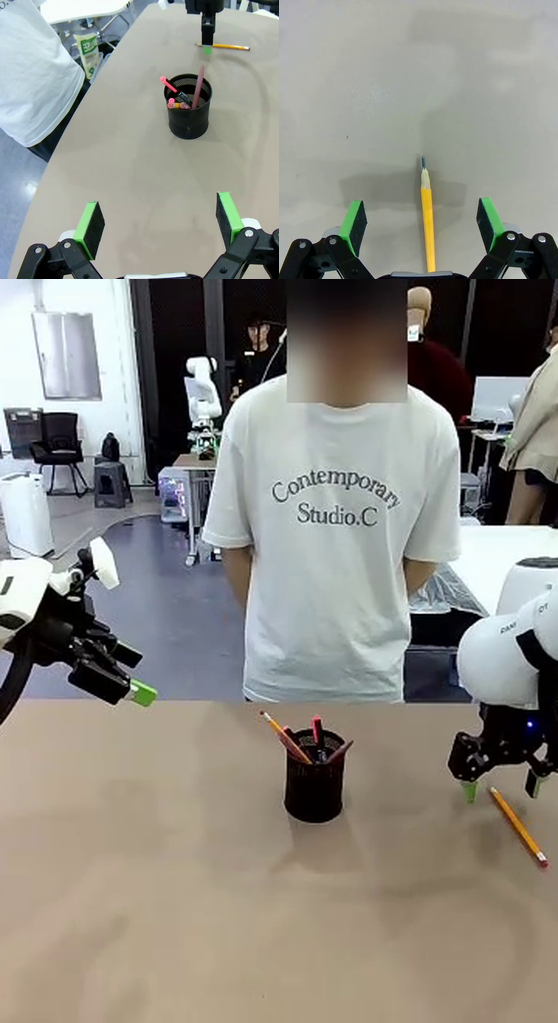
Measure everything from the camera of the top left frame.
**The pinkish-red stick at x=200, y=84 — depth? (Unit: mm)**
319

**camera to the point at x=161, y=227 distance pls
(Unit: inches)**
13.5

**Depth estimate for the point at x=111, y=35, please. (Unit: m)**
2.179

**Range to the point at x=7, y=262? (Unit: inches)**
50.7

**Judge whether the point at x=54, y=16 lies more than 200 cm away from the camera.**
No

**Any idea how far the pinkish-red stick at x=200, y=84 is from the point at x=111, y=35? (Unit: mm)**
2195

